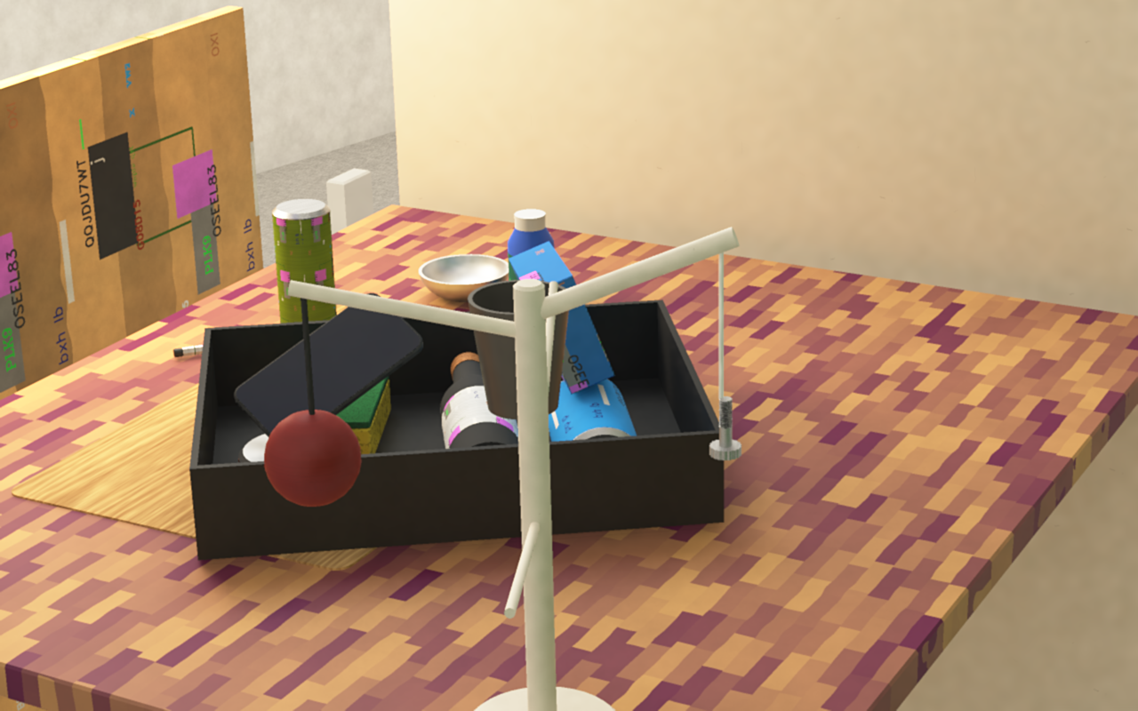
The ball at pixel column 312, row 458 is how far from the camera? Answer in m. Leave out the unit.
1.31
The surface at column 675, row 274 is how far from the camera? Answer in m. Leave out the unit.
2.24
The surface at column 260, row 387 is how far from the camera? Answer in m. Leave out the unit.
1.77
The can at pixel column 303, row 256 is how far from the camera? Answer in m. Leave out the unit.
2.02
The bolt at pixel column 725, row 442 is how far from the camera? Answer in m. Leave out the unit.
1.31
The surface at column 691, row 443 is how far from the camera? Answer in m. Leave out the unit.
1.67
